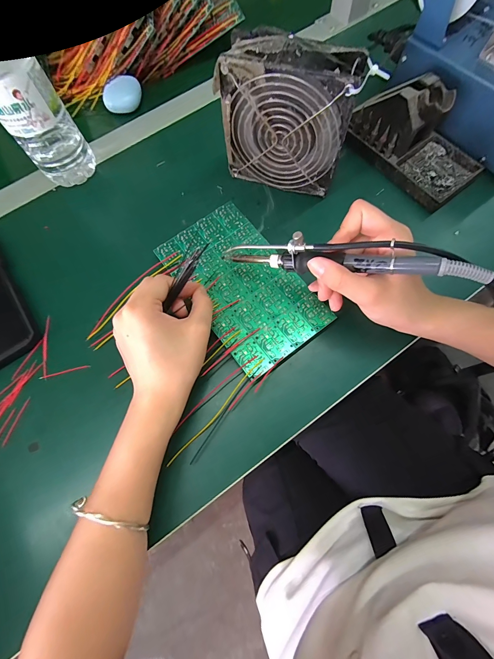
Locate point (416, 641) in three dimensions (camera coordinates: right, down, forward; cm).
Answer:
(11.2, 20.6, 19.0)

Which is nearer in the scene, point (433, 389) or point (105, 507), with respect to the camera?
point (105, 507)

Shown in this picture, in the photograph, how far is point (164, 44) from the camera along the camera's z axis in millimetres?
394

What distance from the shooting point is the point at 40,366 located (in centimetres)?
28.6

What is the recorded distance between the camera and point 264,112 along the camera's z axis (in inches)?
10.43

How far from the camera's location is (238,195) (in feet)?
1.114

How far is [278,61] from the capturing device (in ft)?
0.760

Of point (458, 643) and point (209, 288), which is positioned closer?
point (458, 643)

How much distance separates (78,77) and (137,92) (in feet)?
0.313

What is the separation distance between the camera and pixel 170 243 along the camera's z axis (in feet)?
1.006

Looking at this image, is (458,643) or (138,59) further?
(138,59)

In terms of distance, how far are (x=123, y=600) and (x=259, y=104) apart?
1.356 ft

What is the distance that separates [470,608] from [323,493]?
18.6 centimetres

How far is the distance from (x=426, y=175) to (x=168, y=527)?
1.451 ft

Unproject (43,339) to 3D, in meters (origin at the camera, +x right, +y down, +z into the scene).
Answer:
(-0.208, 0.010, 0.294)

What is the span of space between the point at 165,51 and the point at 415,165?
0.371m

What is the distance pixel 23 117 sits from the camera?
275mm

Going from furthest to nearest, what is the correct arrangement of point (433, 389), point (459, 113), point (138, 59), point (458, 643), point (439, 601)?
point (433, 389)
point (138, 59)
point (459, 113)
point (439, 601)
point (458, 643)

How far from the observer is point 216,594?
2.778 ft

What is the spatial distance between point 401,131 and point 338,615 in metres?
0.480

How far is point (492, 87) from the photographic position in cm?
28.3

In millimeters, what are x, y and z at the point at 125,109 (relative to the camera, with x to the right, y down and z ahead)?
(-167, -303, 396)

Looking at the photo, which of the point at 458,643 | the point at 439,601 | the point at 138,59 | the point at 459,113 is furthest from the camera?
the point at 138,59
